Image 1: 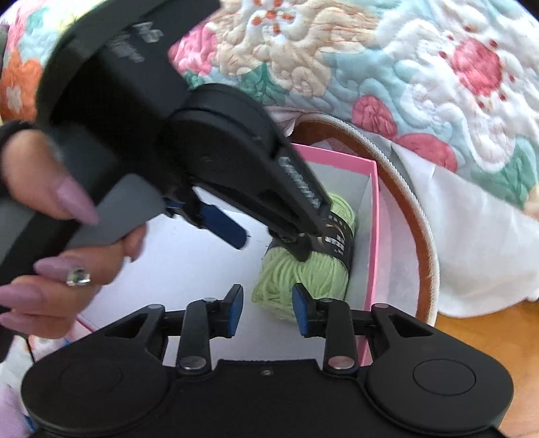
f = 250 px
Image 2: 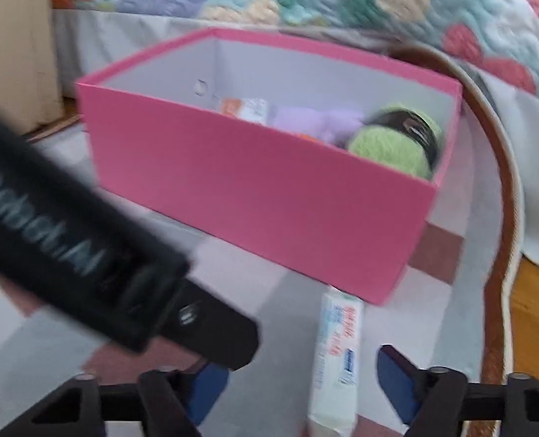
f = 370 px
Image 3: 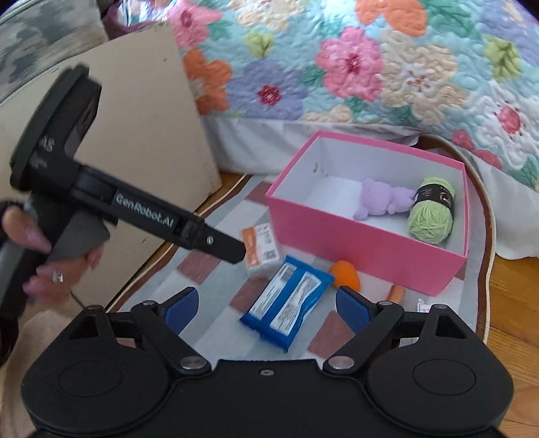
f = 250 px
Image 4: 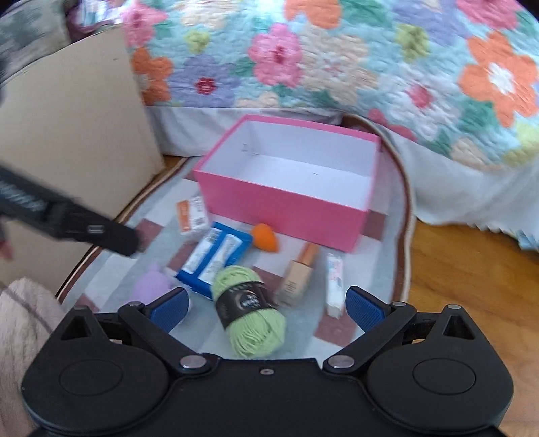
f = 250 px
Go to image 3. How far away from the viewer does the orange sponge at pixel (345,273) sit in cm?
~33.3 cm
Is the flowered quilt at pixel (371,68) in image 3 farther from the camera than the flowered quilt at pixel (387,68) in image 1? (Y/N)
Y
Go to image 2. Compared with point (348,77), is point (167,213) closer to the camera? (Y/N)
Y
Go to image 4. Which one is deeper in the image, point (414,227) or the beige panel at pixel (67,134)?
point (414,227)
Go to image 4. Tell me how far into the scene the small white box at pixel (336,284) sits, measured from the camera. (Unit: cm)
~34.4 cm
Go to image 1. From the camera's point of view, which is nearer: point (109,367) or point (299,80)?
point (109,367)
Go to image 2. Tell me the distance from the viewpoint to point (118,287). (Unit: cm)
~6.2 cm
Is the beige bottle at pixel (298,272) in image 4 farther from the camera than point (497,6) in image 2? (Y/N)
Y
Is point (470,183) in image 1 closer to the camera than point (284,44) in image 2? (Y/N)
Y
